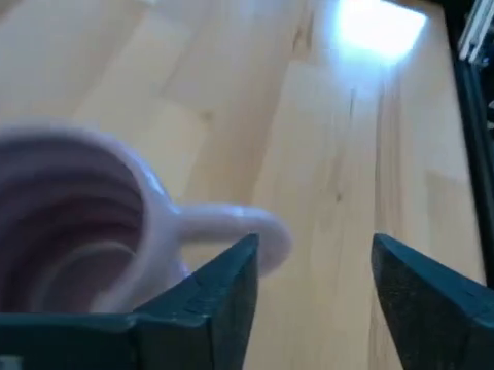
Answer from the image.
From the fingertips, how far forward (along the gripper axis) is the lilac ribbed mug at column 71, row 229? 42 millimeters more.
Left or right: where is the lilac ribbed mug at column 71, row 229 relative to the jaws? For the lilac ribbed mug at column 71, row 229, it's left.
